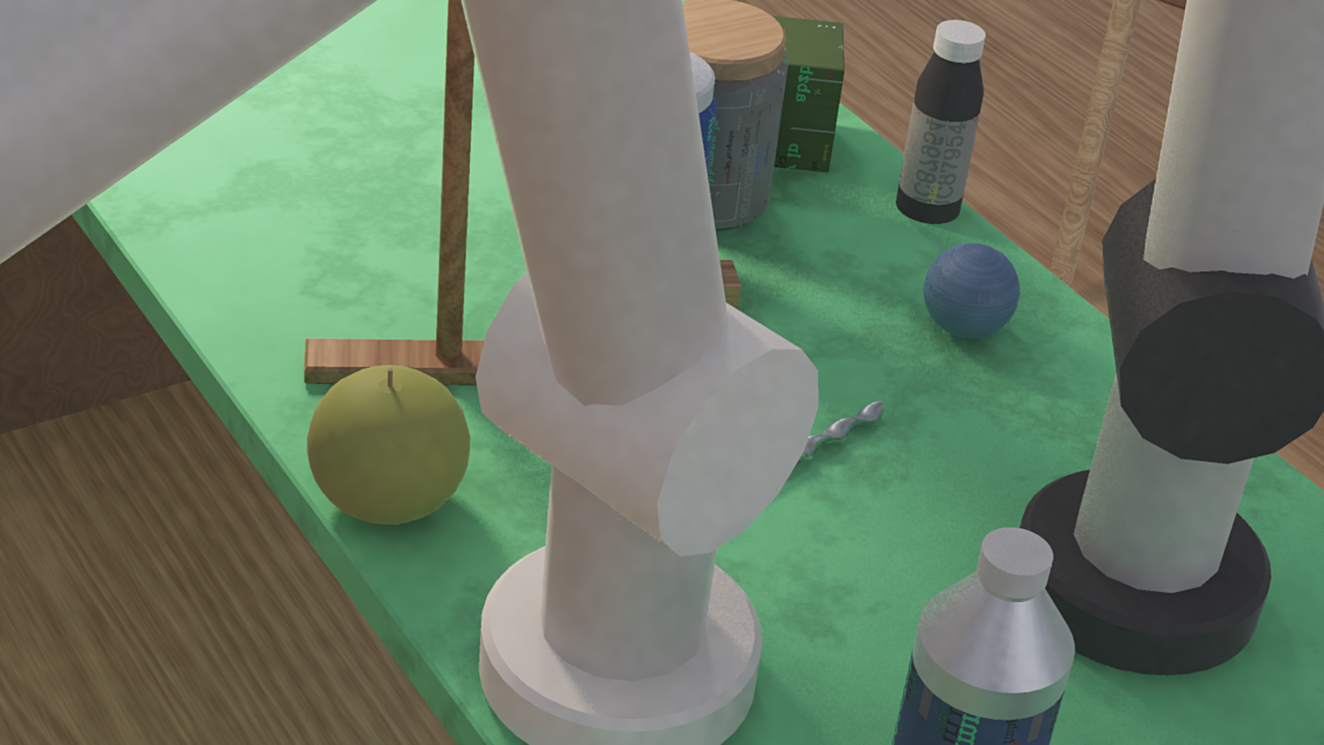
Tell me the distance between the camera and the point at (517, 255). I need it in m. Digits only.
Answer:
1.37
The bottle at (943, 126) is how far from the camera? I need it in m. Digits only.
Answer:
1.39
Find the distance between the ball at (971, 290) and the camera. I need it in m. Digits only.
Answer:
1.30
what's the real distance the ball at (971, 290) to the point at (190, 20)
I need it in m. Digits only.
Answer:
0.74
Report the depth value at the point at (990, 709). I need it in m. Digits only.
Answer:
0.95
